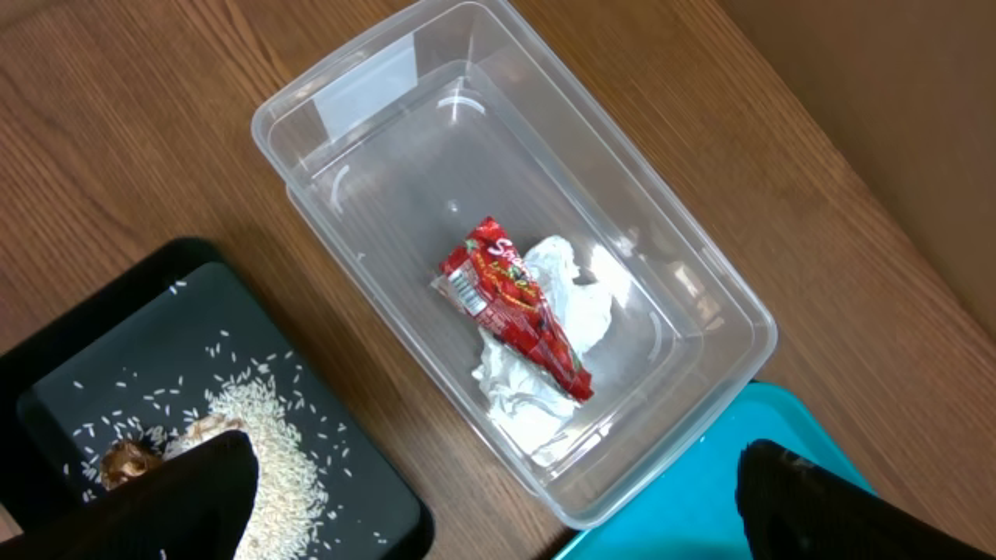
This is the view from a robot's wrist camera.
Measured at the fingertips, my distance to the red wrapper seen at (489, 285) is 9.6 in.
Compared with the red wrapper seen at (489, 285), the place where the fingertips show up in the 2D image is lower.
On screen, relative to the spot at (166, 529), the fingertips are higher.
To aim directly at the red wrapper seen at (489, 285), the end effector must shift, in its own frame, down.
